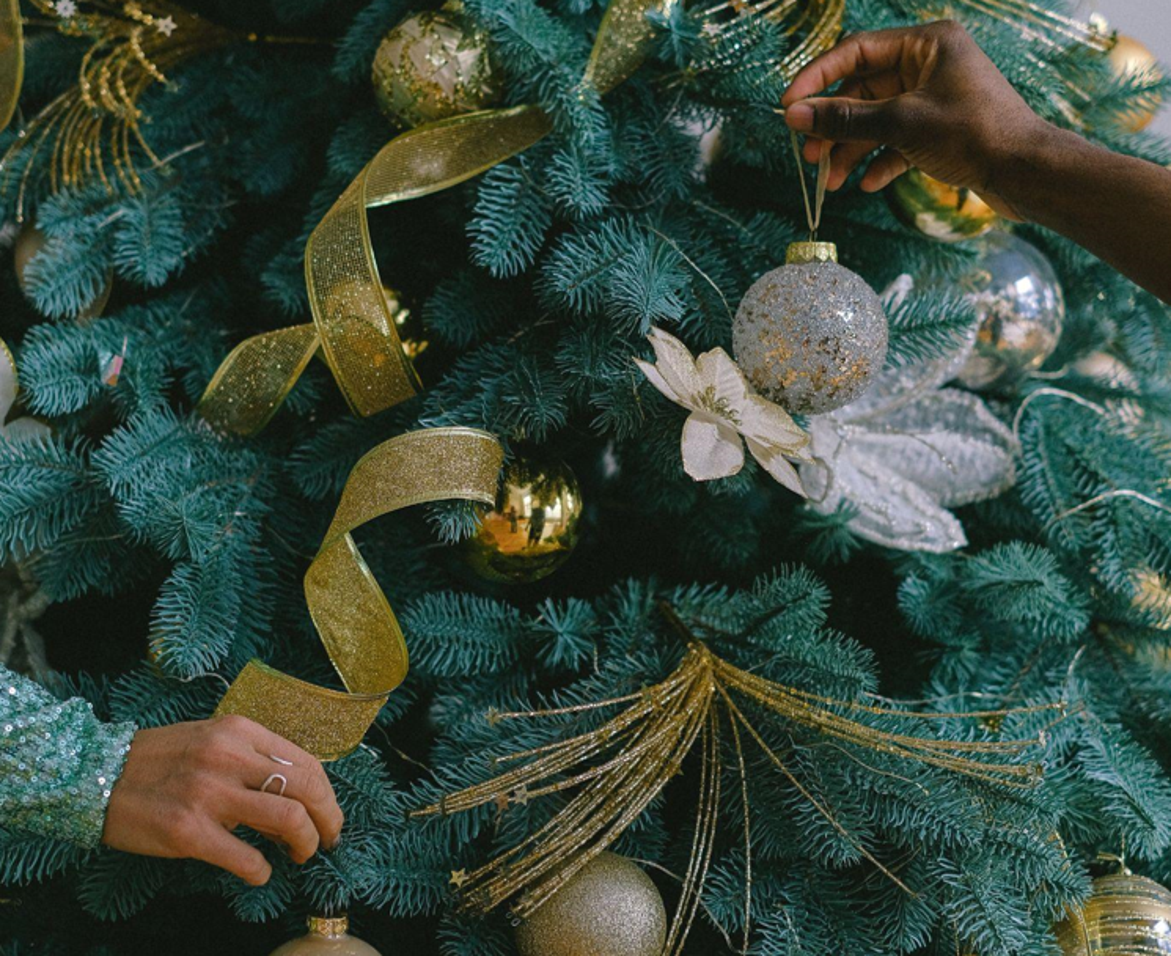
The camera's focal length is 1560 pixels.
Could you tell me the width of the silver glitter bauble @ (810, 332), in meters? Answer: 0.082 meters.
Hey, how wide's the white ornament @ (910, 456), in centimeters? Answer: 17.1 centimeters.
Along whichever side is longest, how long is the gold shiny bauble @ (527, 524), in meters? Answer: 0.079 meters.
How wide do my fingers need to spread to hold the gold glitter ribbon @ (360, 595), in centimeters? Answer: 6.0 centimeters.
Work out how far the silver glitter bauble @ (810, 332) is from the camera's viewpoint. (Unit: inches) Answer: 32.1 inches.
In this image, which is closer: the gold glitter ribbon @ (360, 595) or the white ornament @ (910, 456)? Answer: The gold glitter ribbon.
